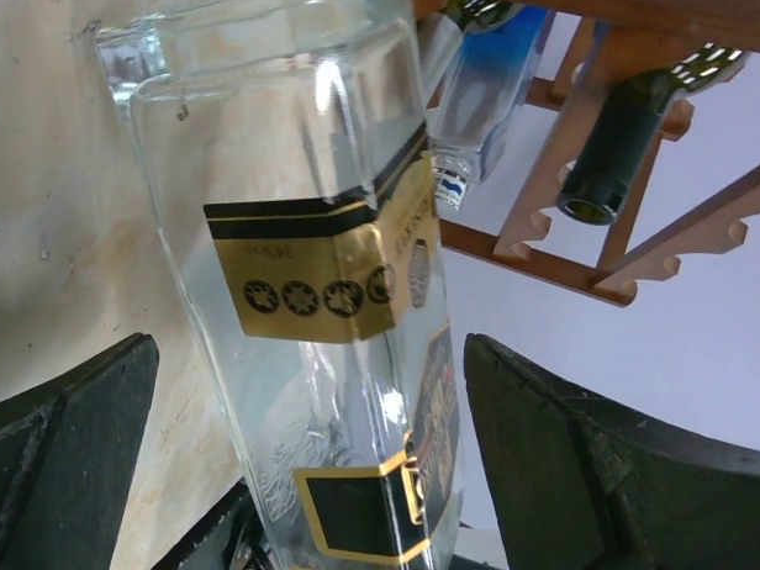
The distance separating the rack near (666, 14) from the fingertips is 19.4 cm.
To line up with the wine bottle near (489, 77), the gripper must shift right.
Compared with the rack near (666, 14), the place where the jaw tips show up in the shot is lower.
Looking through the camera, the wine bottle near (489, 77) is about 35.5 cm away.
